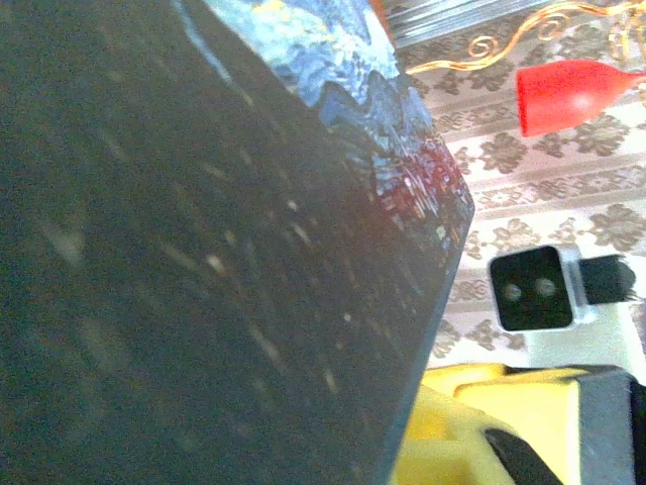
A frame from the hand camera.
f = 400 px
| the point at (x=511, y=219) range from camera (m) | 0.632 |
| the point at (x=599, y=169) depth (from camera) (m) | 0.589 |
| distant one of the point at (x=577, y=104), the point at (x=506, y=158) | point at (x=506, y=158) |
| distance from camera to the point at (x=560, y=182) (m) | 0.608 |
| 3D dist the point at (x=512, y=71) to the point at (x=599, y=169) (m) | 0.208 |
